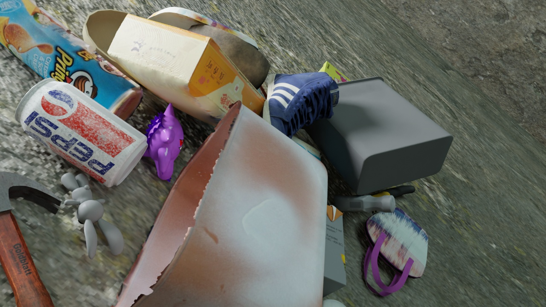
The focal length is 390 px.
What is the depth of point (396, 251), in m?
0.674
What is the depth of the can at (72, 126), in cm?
48.1
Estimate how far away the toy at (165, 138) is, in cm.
54.2
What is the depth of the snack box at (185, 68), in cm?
56.8
